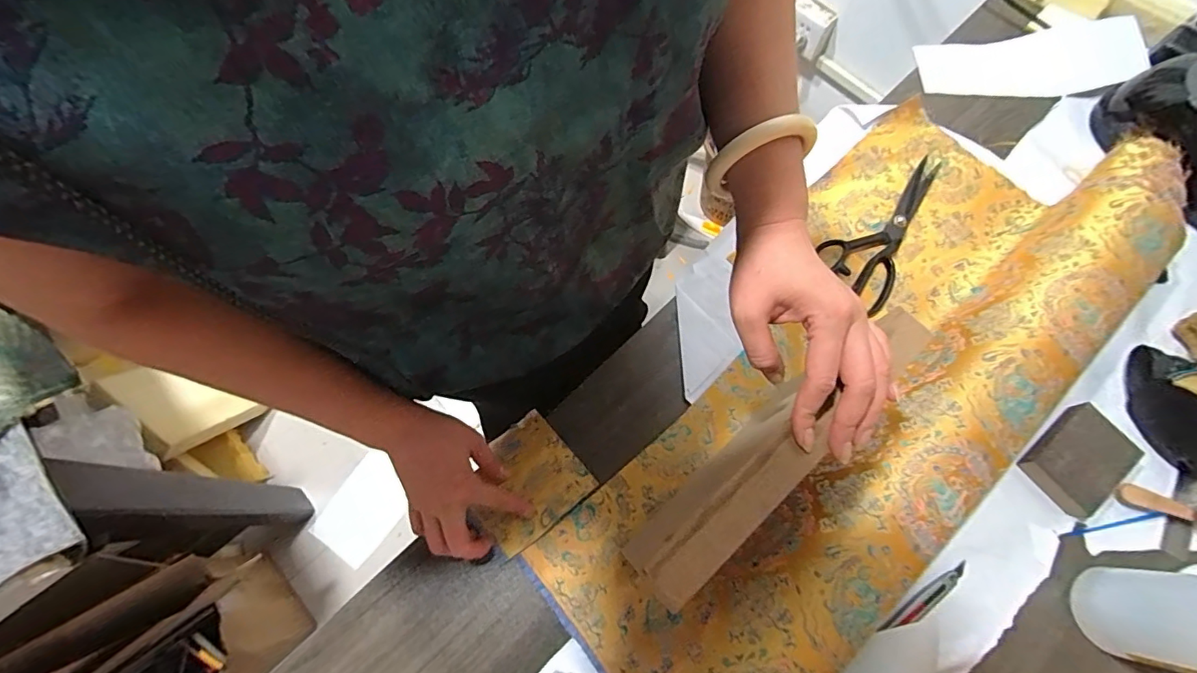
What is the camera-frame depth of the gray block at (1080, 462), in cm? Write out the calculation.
Opposite edges: (1113, 424), (1047, 496)
Actual size across the view ≈ 10.2 cm
Apparent size = √((1113 - 1047)² + (496 - 424)²) = 98 px
Focal length ≈ 510 px
Distance = focal length · actual size / apparent size = 510 · 10.2 / 98 = 53.1 cm
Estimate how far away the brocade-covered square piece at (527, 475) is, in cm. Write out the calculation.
Opposite edges: (476, 527), (569, 448)
Actual size across the view ≈ 12.8 cm
Apparent size = √((569 - 476)² + (527 - 448)²) = 122 px
Distance = focal length · actual size / apparent size = 510 · 12.8 / 122 = 53.5 cm
